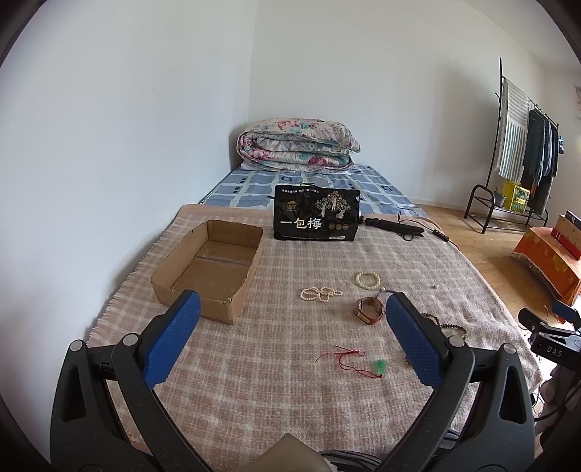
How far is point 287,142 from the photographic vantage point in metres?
1.253

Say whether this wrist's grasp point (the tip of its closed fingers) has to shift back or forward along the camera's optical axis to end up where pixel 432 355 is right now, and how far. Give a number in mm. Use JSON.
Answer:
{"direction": "back", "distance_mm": 70}

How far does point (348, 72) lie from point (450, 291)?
1.694 m

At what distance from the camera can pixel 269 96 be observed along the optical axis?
4.978ft

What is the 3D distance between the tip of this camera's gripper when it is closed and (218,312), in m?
0.260

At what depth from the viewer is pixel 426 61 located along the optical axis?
4.167 feet

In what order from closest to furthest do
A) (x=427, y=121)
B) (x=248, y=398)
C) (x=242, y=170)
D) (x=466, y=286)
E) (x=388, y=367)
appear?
(x=248, y=398) < (x=388, y=367) < (x=466, y=286) < (x=242, y=170) < (x=427, y=121)

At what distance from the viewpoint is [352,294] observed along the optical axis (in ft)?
1.437

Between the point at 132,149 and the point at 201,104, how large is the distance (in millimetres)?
470

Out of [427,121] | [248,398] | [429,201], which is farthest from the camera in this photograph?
[429,201]

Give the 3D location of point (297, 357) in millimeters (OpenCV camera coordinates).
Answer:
(10, 202, 310)

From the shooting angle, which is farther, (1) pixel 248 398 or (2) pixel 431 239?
(2) pixel 431 239

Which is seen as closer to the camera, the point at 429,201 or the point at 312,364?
the point at 312,364

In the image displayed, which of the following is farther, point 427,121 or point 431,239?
point 427,121

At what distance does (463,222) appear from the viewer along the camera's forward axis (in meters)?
1.642

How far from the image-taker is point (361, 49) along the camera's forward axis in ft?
4.255

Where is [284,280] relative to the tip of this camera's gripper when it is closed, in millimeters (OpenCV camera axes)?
(-15, 74, 341)

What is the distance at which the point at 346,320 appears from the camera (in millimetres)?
377

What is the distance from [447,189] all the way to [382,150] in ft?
2.805

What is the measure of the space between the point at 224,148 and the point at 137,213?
80.4 cm

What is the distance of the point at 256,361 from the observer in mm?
299

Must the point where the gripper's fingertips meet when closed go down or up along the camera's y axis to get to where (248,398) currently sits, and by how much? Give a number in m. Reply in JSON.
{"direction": "down", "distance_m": 0.201}

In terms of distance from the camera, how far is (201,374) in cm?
26.4

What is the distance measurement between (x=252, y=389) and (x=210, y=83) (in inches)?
41.70

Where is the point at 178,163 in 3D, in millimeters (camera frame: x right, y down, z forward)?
(-384, -222, 665)

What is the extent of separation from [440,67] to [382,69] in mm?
634

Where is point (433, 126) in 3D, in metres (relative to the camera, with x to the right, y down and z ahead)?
(1.263, -0.918, 1.558)
